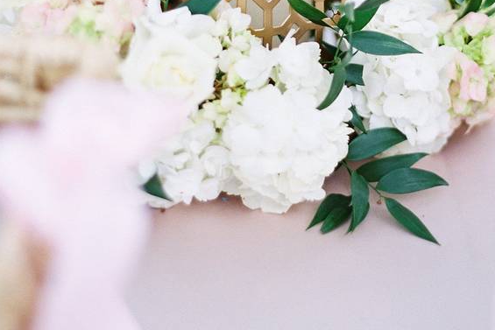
The floral wreath nearer to the lens than point (81, 56)? Return a boolean.
false
Distance of the leafy greenery sprig at (366, 140) from the lens? Give it in centimeters. Tell me briefly.
90.9 cm, roughly.
what is distance of point (84, 123) to the camera
Give it in centimeters. Tell me briefly.
Looks like 63.0 cm.
Compute the norm of the vector from the floral wreath at (282, 87) to the leafy greenery sprig at (366, 140). Give it in centimeters. Answer in a sentence.
It comes to 6.4 cm.
Point (239, 237): more than 43 cm from the lens or not? Return a boolean.
true
camera to point (260, 105) distance pls
Give it in centimeters. Tell me briefly.
Close to 86.6 cm.
